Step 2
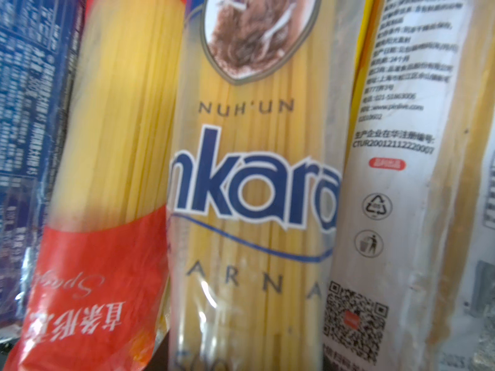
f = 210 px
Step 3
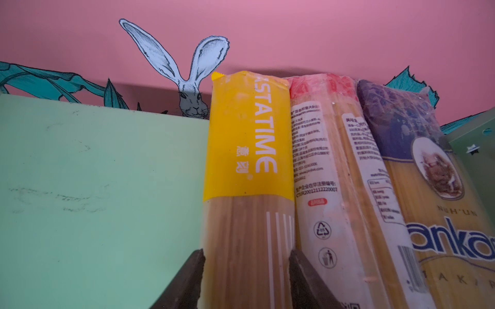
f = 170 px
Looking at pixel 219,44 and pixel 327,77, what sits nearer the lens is pixel 327,77.
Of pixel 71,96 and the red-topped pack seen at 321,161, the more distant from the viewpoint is pixel 71,96.
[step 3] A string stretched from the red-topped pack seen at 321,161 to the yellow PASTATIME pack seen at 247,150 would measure 5.9 centimeters.
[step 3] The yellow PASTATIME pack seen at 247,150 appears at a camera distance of 13.5 centimeters.
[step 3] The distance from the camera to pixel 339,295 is 9.5 centimeters.
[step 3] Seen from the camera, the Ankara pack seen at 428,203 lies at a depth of 12.6 centimeters.
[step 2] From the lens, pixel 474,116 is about 8.9 centimeters away.
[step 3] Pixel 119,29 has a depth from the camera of 27.2 centimeters.
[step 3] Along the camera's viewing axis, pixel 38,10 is 26.2 centimeters out.
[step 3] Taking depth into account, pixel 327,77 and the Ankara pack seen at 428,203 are 13.6 centimeters apart.
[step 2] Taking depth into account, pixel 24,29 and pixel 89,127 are 5.0 centimeters apart.
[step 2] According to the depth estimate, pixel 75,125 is 9.9 centimeters from the camera.
